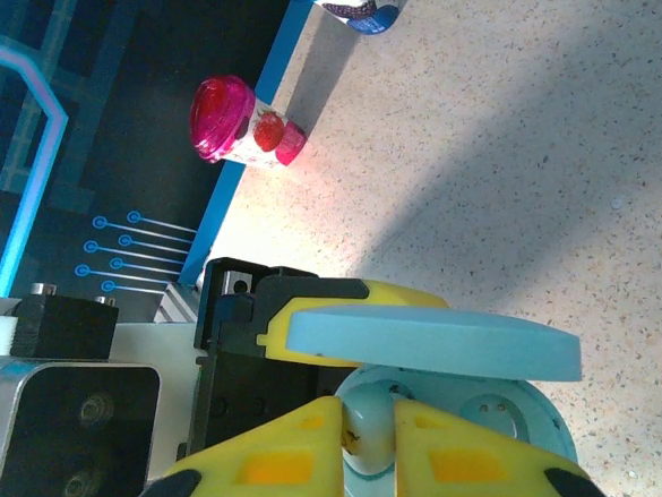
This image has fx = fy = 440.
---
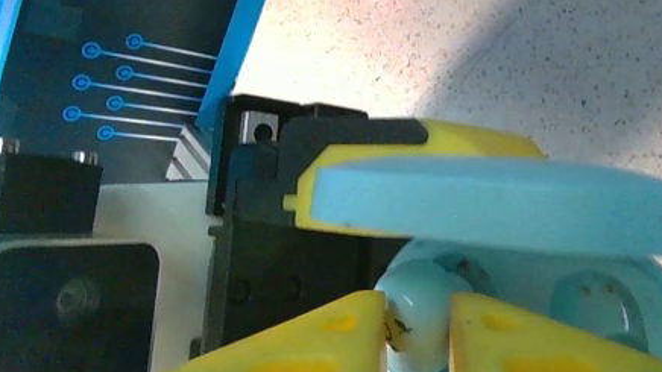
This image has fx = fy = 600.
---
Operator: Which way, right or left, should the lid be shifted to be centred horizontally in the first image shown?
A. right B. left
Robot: A
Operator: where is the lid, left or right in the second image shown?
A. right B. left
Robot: A
